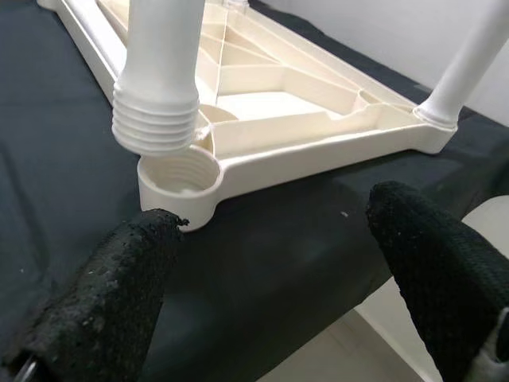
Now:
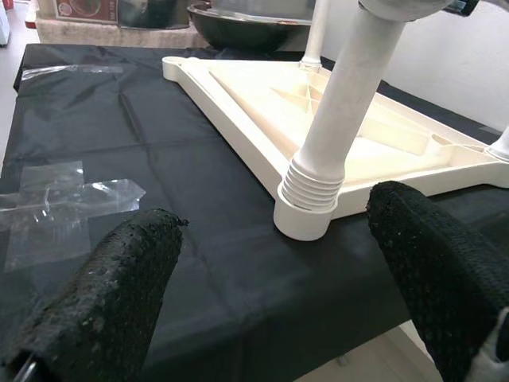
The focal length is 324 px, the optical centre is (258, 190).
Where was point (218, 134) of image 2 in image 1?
[100, 86]
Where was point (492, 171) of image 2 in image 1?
[419, 135]
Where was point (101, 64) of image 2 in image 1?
out of view
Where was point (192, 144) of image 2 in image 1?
[59, 100]
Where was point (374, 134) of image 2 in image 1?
[298, 90]
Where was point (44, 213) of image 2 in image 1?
out of view
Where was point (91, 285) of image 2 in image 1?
on the gripper
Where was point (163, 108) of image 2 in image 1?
[25, 49]
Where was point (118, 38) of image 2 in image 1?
out of view
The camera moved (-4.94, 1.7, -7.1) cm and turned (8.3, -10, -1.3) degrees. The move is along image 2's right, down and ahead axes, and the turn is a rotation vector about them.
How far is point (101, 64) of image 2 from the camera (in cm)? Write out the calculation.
In image 1: out of view, so can't triangulate
Depth ≈ 65.8 cm
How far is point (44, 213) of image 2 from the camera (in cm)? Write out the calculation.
In image 1: out of view, so can't triangulate
Depth ≈ 27.9 cm
